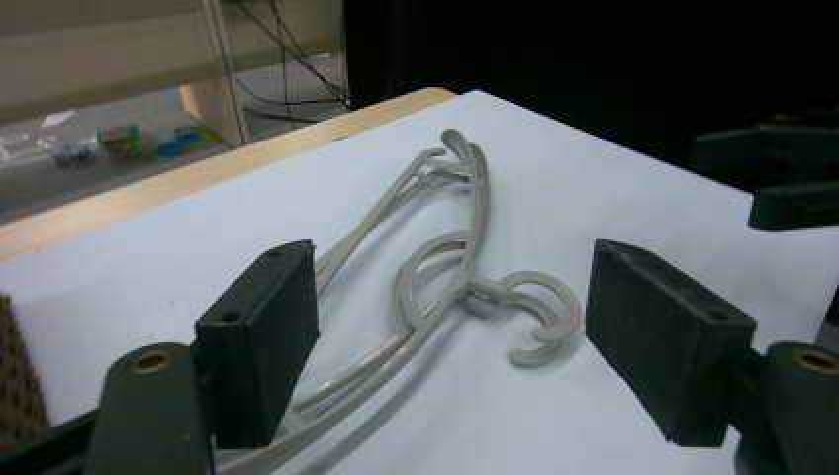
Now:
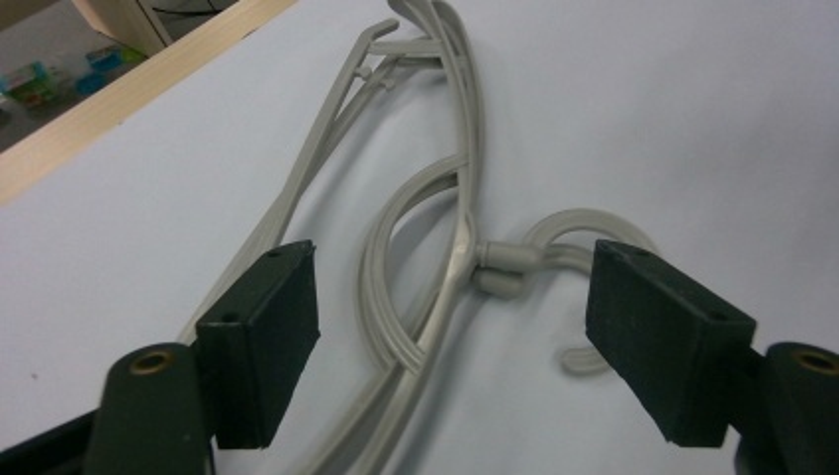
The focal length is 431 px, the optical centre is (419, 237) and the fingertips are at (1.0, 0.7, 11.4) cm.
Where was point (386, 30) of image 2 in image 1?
[438, 154]
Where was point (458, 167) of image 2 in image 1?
[467, 236]
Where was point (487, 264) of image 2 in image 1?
[475, 290]
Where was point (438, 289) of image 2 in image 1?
[442, 297]
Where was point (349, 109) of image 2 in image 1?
[405, 193]
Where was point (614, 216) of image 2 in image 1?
[561, 283]
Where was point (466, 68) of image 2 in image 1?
[483, 186]
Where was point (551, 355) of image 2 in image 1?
[505, 353]
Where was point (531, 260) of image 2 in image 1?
[503, 291]
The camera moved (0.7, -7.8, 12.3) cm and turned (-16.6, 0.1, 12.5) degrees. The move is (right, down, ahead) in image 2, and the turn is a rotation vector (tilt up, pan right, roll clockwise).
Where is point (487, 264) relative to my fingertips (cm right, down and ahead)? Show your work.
In image 1: (475, 290)
Lens distortion: small
Corrected for the turn = (475, 290) rotated by (16.6, -0.1, -12.5) degrees = (471, 152)
Parallax in y = 152 - 264 = -112 px
Pixels from centre = 152 - 237 = -85 px
Depth = (focal length * move down - pixels from centre * move ahead) / parallax = (431 * (-7.8) - (-85) * 12.3) / (-112) = (-3361.8 - (-1045.5)) / (-112) = -2316.3 / (-112) = 20.7 cm
Right of the camera = (x - centre x) * depth / focal length = (487 - 419) * 20.7 / 431 = 3.3 cm
Down from the camera = (y - centre y) * depth / focal length = (264 - 237) * 20.7 / 431 = 1.3 cm
From the fingertips = (right, down, depth) - fingertips = (3.3, 1.3, 20.7) - (1.0, 0.7, 11.4) = (2.3, 0.6, 9.3) cm
Between the fingers? no
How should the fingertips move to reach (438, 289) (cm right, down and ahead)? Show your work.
In image 1: (442, 297)
Lens distortion: small
Corrected for the turn = (442, 297) rotated by (16.6, -0.1, -12.5) degrees = (440, 166)
Parallax in y = 166 - 289 = -123 px
Pixels from centre = 166 - 237 = -71 px
Depth = (focal length * move down - pixels from centre * move ahead) / parallax = (431 * (-7.8) - (-71) * 12.3) / (-123) = (-3361.8 - (-873.3)) / (-123) = -2488.5 / (-123) = 20.2 cm
Right of the camera = (x - centre x) * depth / focal length = (438 - 419) * 20.2 / 431 = 0.9 cm
Down from the camera = (y - centre y) * depth / focal length = (289 - 237) * 20.2 / 431 = 2.4 cm
From the fingertips = (right, down, depth) - fingertips = (0.9, 2.4, 20.2) - (1.0, 0.7, 11.4) = (-0.1, 1.7, 8.8) cm
Between the fingers? no
